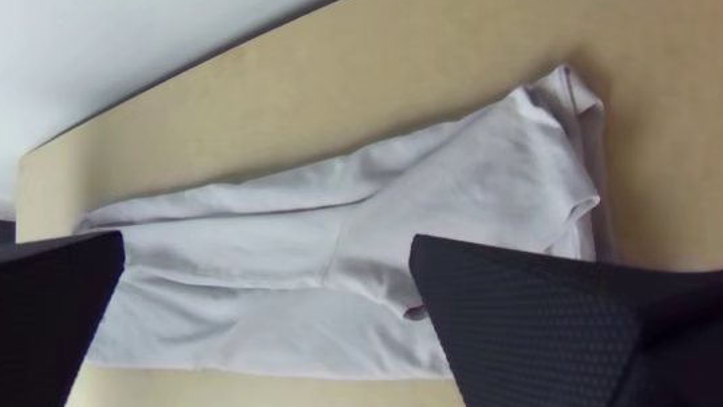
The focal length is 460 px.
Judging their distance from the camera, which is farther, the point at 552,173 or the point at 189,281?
the point at 189,281

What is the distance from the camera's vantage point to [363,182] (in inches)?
14.73

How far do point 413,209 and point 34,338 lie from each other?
306mm

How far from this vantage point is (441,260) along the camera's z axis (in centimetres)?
10.1

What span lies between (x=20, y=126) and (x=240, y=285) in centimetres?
52.9

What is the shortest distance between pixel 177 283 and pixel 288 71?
0.830 feet

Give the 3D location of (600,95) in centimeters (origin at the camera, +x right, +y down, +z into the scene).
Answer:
(17.3, -6.7, 29.0)

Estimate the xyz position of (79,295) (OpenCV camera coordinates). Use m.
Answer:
(-0.053, 0.020, 0.076)

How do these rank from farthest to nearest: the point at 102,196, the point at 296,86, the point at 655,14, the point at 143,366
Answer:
the point at 102,196, the point at 143,366, the point at 296,86, the point at 655,14

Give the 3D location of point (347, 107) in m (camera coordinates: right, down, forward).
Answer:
(-0.011, -0.081, 0.387)

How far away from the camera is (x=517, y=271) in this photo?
7.4 cm

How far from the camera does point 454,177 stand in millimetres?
338

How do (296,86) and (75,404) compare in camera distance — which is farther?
(75,404)

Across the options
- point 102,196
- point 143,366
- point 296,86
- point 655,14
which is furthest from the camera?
point 102,196

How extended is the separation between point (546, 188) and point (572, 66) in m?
0.089

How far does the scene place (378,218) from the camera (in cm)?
36.6

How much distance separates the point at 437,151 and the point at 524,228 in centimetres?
8.8

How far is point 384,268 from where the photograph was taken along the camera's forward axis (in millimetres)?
360

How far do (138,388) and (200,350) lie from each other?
136 mm

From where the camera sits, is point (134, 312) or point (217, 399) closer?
point (217, 399)

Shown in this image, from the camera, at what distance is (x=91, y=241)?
0.269 feet

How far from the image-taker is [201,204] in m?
0.455

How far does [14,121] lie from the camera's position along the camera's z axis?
586mm
